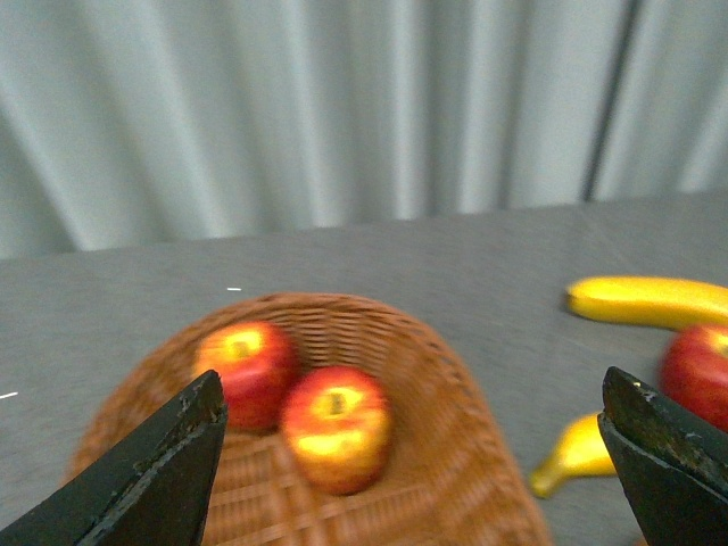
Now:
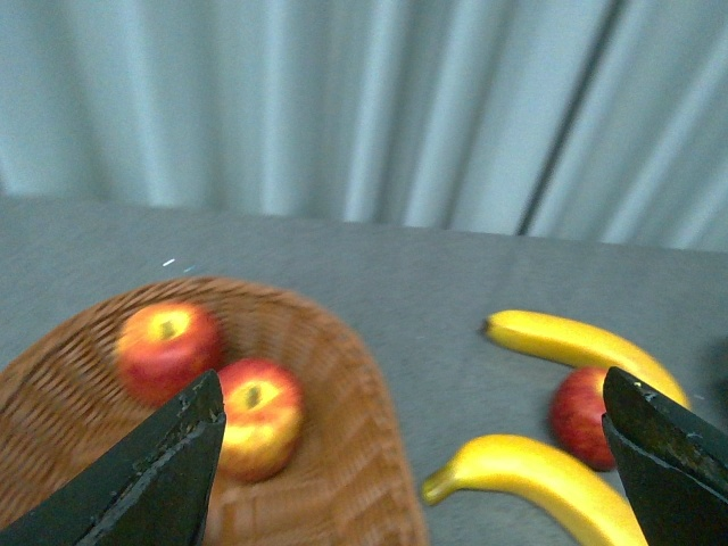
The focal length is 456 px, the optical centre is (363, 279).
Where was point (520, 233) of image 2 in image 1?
[585, 199]
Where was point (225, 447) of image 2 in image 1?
[315, 459]
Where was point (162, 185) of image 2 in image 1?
[216, 217]
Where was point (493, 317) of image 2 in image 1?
[573, 290]
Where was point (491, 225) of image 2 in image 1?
[552, 197]
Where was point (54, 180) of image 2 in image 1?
[119, 231]
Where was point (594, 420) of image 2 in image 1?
[717, 381]
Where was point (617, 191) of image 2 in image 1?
[688, 134]
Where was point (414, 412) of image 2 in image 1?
[506, 401]
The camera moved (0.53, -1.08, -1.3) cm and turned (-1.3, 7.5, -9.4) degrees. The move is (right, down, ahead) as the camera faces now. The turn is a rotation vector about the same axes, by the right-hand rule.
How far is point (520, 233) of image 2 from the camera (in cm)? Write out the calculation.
In image 1: (585, 199)
Lens distortion: small
Corrected for the turn = (585, 199) rotated by (1.3, -7.5, 9.4) degrees = (526, 224)
Shift in y = 224 - 233 = -9 px, too small to triangulate
Depth ≈ 64.0 cm
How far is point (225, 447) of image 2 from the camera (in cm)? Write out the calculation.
In image 1: (315, 459)
Lens distortion: small
Corrected for the turn = (315, 459) rotated by (1.3, -7.5, 9.4) degrees = (226, 436)
Shift in y = 436 - 447 = -11 px
Pixels from centre = 436 - 279 = 157 px
Depth = (focal length × move down - pixels from centre × move ahead) / shift = (456 × (-1.08) - 157 × (-1.3)) / (-11) = (-492.48 - (-204.1)) / (-11) = -288.38 / (-11) = 26.2 cm
